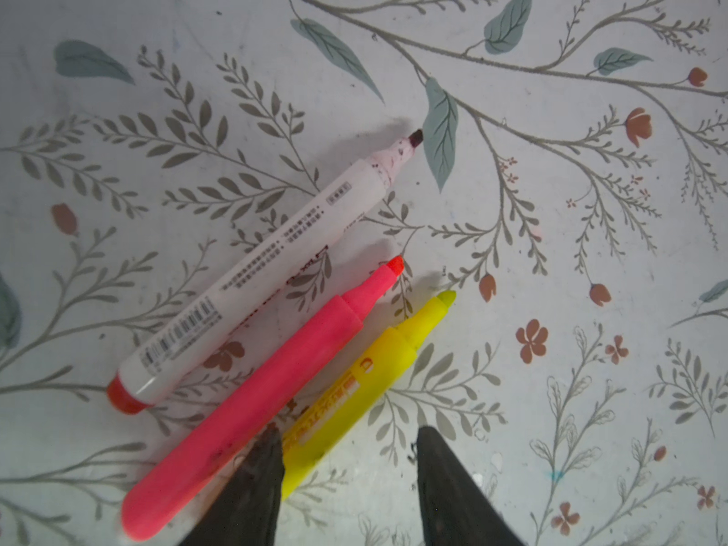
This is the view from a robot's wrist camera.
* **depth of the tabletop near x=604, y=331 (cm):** 14
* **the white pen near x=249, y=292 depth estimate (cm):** 9
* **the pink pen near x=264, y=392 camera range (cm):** 10
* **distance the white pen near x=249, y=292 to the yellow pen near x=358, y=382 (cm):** 5
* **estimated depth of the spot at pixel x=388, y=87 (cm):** 12
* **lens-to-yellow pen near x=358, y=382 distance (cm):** 11
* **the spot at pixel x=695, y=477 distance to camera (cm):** 16
